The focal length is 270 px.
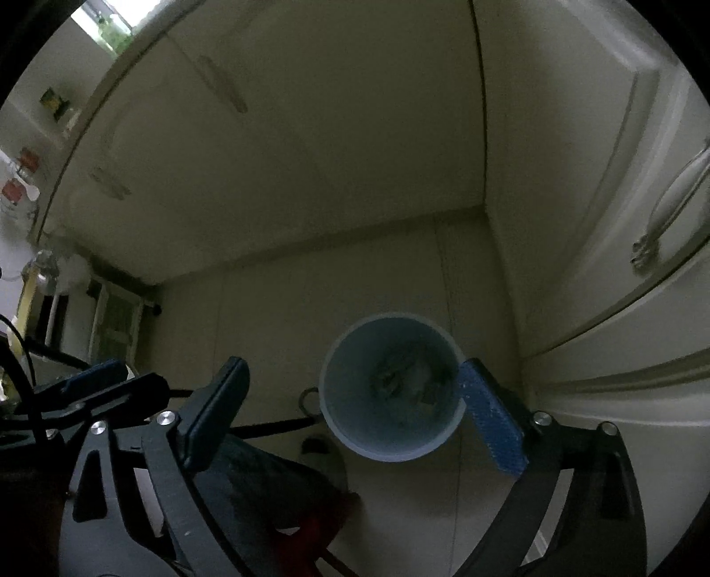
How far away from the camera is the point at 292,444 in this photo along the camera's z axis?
2.159ft

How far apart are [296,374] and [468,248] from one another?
55.9cm

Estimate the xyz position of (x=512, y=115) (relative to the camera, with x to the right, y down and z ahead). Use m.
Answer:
(0.241, -0.253, 0.295)

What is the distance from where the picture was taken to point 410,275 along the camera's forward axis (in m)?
0.680

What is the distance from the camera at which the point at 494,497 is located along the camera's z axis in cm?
43.3

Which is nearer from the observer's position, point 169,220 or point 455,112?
point 455,112

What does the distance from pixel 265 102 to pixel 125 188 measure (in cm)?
44.0

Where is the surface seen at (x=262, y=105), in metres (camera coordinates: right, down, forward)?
(-0.144, -0.296, 0.364)

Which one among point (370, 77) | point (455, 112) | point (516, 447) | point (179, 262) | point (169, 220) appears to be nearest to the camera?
point (516, 447)

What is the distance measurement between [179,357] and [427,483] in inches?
36.98

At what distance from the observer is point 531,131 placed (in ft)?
0.865

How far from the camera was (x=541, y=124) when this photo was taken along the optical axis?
0.231 m

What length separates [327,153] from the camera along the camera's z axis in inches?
18.73

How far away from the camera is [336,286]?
2.421ft

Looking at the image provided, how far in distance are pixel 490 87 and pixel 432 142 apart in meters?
0.160

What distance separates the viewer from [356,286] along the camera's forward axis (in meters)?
0.719

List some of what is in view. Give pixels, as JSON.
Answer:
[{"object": "curved handle", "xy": [669, 213]}, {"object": "round pale blue bin", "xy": [350, 399]}]

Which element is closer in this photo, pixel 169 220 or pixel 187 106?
pixel 187 106
